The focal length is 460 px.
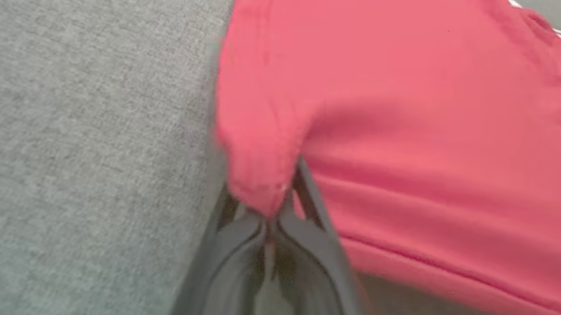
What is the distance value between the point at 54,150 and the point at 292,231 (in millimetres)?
75

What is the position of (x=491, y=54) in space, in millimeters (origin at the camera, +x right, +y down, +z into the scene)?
(126, -62, 276)

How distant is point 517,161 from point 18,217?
0.190 m

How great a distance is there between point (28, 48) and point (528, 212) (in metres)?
0.185

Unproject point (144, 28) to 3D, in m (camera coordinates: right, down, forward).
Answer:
(-0.049, -0.046, 0.161)

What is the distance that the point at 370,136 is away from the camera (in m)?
0.174

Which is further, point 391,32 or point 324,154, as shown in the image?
point 391,32

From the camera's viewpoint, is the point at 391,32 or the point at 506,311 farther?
the point at 391,32

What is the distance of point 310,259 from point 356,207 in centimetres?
7.3

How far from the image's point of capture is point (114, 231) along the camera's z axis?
11.7 centimetres

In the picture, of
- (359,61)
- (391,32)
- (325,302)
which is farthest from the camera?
(391,32)

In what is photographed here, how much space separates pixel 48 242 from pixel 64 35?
7.1 centimetres

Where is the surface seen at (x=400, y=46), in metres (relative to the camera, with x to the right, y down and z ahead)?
(0.059, -0.055, 0.227)

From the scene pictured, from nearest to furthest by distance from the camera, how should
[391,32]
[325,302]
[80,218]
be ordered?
[325,302] → [80,218] → [391,32]

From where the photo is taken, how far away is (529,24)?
33.6 centimetres

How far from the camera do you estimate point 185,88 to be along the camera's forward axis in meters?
0.153

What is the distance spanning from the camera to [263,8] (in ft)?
0.620

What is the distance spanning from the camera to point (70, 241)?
11.2cm

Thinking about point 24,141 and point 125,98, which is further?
point 125,98

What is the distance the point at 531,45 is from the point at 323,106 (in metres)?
0.219

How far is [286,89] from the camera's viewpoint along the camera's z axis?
0.496ft

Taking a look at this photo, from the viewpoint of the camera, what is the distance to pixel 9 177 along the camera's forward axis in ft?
0.370

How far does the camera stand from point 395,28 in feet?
0.783
